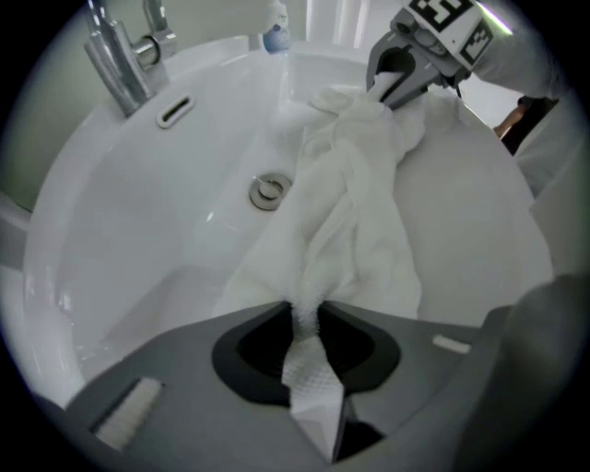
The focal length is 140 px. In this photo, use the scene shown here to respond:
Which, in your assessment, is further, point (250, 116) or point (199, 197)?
point (250, 116)

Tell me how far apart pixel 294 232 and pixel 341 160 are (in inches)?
4.08

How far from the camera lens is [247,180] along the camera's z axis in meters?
0.19

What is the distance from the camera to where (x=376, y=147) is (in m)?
0.15

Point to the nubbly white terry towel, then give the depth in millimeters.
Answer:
[355, 212], 130 millimeters

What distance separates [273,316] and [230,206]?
0.483ft

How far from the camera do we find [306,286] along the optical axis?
109 mm

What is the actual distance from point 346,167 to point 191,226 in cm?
20.0

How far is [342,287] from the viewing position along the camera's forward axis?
0.364 ft

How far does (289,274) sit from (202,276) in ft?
0.36

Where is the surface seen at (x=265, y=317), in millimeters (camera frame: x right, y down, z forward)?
(-20, 51, 77)

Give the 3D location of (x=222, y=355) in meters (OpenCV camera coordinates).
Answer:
(-0.031, 0.051, 0.042)

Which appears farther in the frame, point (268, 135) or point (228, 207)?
point (268, 135)

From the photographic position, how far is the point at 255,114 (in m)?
0.19

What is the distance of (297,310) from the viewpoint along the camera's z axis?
0.336ft

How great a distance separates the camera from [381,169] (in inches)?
5.81

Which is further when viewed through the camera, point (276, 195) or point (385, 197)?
point (276, 195)

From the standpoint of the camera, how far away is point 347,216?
12.9 cm
